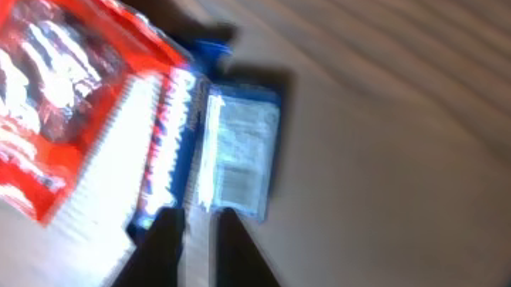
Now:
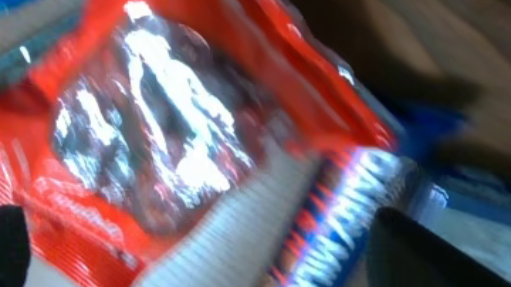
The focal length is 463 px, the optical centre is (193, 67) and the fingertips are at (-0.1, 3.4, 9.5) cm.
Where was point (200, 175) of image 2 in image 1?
[75, 95]
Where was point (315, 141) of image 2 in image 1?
[134, 63]
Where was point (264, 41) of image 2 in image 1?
[93, 6]
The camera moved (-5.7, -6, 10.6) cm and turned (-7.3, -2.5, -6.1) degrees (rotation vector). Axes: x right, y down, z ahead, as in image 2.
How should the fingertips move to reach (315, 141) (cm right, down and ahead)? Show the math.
In image 1: (134, 63)
Lens distortion: small
Corrected for the turn = (134, 63) rotated by (7.3, 2.5, 6.1) degrees = (158, -1)
Shift in x = 158 - 315 = -157 px
Pixels from centre = 158 - 193 = -35 px
Depth = (focal length * move right - pixels from centre * move ahead) / shift = (463 * (-5.7) - (-35) * 10.6) / (-157) = (-2639.1 - (-371)) / (-157) = -2268.1 / (-157) = 14.4 cm
Right of the camera = (x - centre x) * depth / focal length = (315 - 193) * 14.4 / 463 = 3.8 cm
Down from the camera = (y - centre y) * depth / focal length = (141 - 67) * 14.4 / 463 = 2.3 cm
Offset = (right, down, depth) - fingertips = (3.8, 2.3, 14.4) - (-0.1, 3.4, 9.5) = (3.9, -1.1, 4.9) cm
Between the fingers? no
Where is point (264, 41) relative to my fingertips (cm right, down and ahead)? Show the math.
In image 1: (93, 6)
Lens distortion: small
Corrected for the turn = (93, 6) rotated by (7.3, 2.5, 6.1) degrees = (122, -64)
Shift in x = 122 - 264 = -142 px
Pixels from centre = 122 - 193 = -71 px
Depth = (focal length * move right - pixels from centre * move ahead) / shift = (463 * (-5.7) - (-71) * 10.6) / (-142) = (-2639.1 - (-752.6)) / (-142) = -1886.5 / (-142) = 13.3 cm
Right of the camera = (x - centre x) * depth / focal length = (264 - 193) * 13.3 / 463 = 2.0 cm
Down from the camera = (y - centre y) * depth / focal length = (41 - 67) * 13.3 / 463 = -0.7 cm
Offset = (right, down, depth) - fingertips = (2.0, -0.7, 13.3) - (-0.1, 3.4, 9.5) = (2.1, -4.1, 3.8) cm
Between the fingers? no
